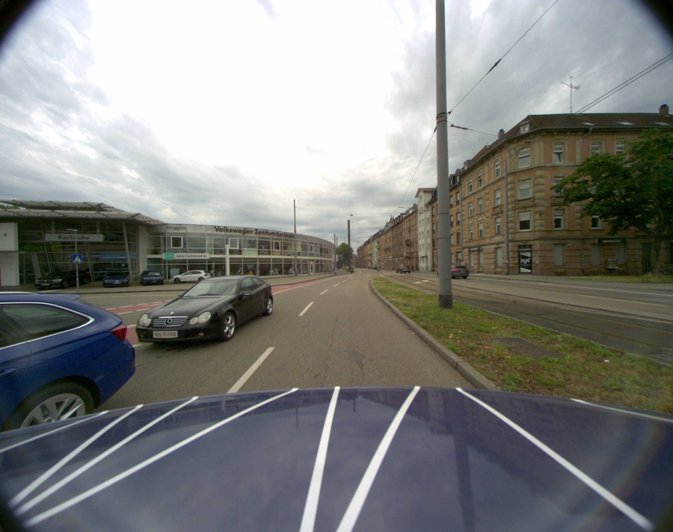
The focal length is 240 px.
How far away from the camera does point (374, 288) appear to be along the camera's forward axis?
15501 millimetres

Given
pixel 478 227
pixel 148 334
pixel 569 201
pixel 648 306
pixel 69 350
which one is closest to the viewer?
pixel 69 350

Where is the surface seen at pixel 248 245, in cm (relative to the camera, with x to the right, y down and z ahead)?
(-1373, -349, 3642)

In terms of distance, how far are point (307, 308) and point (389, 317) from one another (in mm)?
3525

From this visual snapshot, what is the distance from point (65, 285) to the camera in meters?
22.0

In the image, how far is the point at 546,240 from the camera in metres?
25.1

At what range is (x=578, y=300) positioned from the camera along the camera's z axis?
1030cm

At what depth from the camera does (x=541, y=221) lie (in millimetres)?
25081

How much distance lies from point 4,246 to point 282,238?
27788 millimetres

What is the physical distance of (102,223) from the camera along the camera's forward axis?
2788cm

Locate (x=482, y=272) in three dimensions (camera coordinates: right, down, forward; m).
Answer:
(20.05, 0.57, 32.89)

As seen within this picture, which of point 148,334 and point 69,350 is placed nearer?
point 69,350

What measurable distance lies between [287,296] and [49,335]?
12.1 meters

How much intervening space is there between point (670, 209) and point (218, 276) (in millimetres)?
43827

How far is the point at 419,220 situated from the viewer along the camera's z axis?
5502 centimetres

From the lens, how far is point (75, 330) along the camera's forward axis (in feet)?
7.66

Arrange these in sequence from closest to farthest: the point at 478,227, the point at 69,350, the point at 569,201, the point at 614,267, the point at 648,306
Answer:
1. the point at 69,350
2. the point at 648,306
3. the point at 569,201
4. the point at 614,267
5. the point at 478,227

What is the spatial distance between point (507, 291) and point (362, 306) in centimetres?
992

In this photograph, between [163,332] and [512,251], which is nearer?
[163,332]

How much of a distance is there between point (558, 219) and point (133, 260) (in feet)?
165

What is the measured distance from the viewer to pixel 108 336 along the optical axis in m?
2.60

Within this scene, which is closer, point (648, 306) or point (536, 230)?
point (648, 306)

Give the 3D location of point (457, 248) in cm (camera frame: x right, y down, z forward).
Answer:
(1982, -332, 3898)
